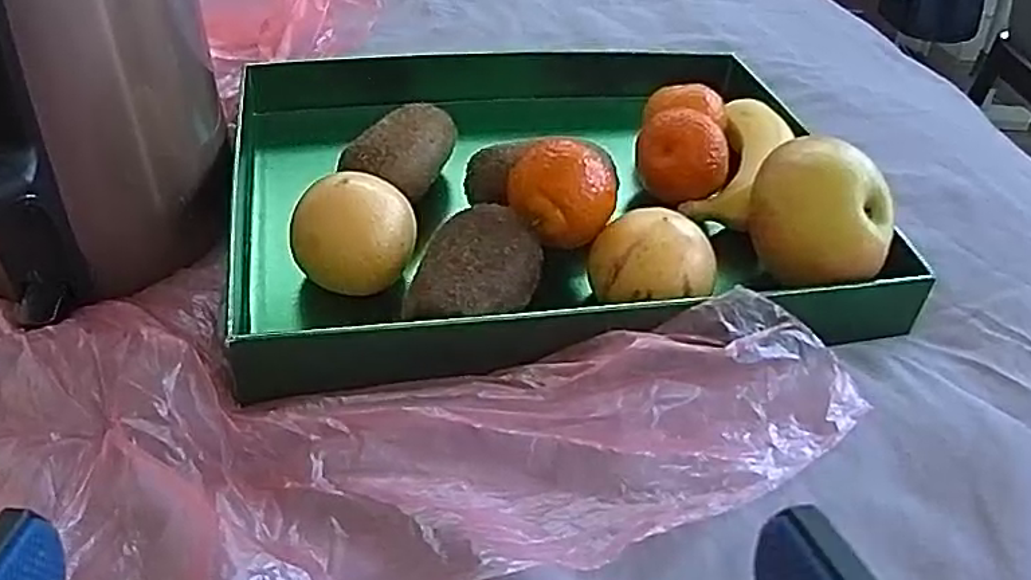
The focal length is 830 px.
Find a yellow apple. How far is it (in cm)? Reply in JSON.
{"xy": [824, 207], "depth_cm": 31.2}
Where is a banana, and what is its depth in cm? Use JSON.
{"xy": [751, 128], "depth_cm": 40.2}
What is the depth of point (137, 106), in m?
0.313
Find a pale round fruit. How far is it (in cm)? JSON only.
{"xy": [355, 231], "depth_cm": 32.2}
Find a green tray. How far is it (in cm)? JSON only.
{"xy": [296, 334], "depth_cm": 27.6}
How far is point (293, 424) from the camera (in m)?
0.262
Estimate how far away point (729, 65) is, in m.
0.474
